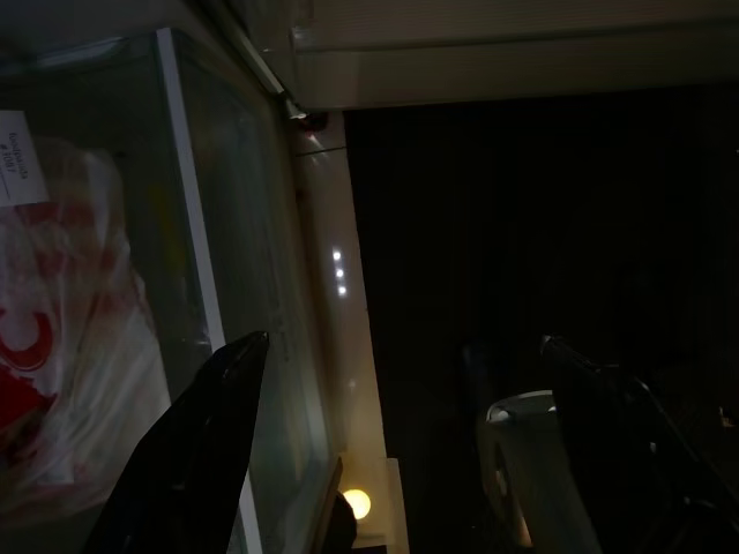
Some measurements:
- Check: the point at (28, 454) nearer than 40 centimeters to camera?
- yes
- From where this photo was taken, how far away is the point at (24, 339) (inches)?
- roughly 7.7 inches
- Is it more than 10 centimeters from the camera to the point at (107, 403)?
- yes
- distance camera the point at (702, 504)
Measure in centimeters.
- roughly 6.4 centimeters
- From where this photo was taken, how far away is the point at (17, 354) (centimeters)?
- roughly 19.3 centimeters
